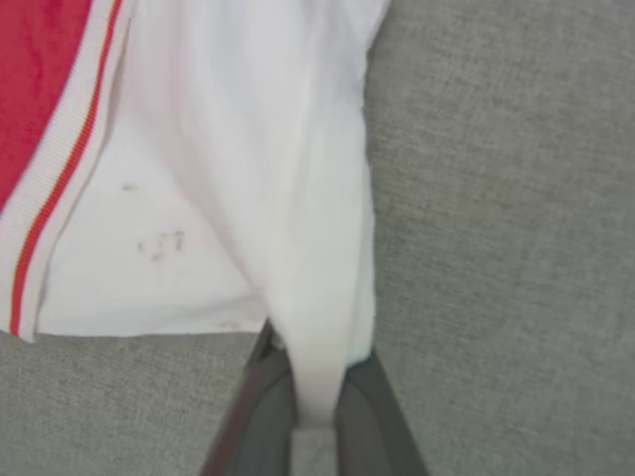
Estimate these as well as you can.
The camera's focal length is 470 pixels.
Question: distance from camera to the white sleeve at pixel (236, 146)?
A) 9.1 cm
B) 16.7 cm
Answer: A)

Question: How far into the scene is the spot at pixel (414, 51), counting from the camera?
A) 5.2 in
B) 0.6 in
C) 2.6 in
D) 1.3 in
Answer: A)

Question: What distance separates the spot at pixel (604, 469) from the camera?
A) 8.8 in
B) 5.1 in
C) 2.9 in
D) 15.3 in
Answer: B)

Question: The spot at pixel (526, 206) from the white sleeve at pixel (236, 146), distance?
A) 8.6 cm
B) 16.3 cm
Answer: A)

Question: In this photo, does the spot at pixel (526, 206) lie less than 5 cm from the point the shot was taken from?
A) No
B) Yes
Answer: A)

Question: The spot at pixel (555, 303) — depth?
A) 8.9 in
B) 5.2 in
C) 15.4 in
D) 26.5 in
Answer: B)

